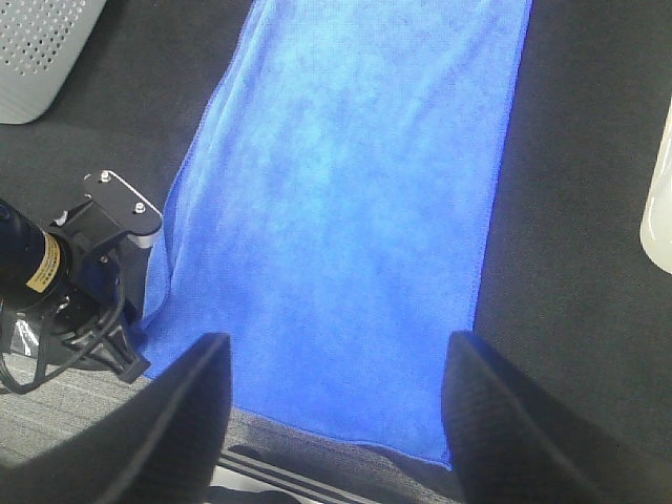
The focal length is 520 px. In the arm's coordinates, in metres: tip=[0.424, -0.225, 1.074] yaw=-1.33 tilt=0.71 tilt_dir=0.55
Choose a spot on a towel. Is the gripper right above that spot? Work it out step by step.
Towel: pixel (330, 202)
Where the gripper would land: (430, 389)
Gap right in the picture: about -0.082 m
Gap up in the picture: about 0.167 m
Picture right, in the arm's axes = (cos(yaw), sin(yaw)) = (cos(-1.33), sin(-1.33)) = (0.238, -0.971)
Picture up, in the arm's axes = (-sin(yaw), cos(yaw)) = (0.971, 0.238)
Move = gap right * picture right + gap up * picture up = -0.082 * (0.238, -0.971) + 0.167 * (0.971, 0.238) = (0.143, 0.119) m
Target = tip + move = (0.424, -0.225) + (0.143, 0.119) = (0.567, -0.106) m
Length of the move = sqrt(0.143^2 + 0.119^2) = 0.186 m
Lined up (within 0.02 m)? 0.186 >= 0.02, so no
